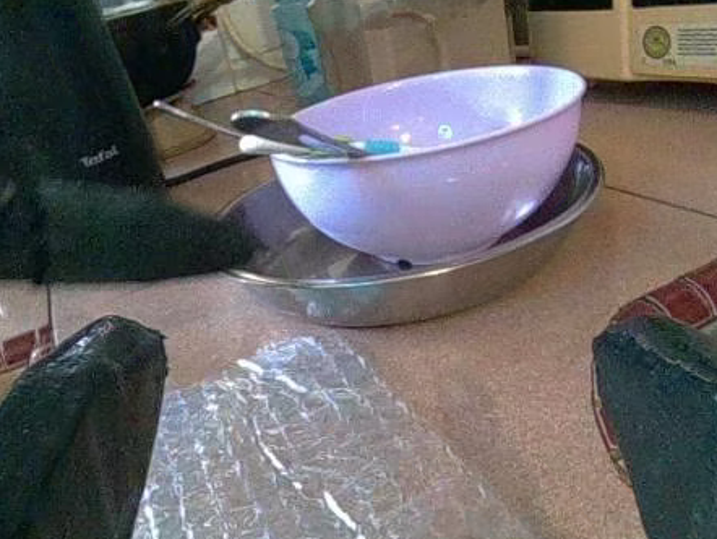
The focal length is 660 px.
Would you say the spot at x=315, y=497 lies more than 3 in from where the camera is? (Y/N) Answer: Y
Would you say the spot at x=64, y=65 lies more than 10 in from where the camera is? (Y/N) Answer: Y
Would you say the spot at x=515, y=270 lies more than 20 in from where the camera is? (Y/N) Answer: N
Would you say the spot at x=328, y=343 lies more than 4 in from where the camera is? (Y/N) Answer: Y
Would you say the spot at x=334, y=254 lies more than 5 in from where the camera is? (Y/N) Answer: Y
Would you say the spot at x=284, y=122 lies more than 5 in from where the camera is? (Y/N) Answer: Y
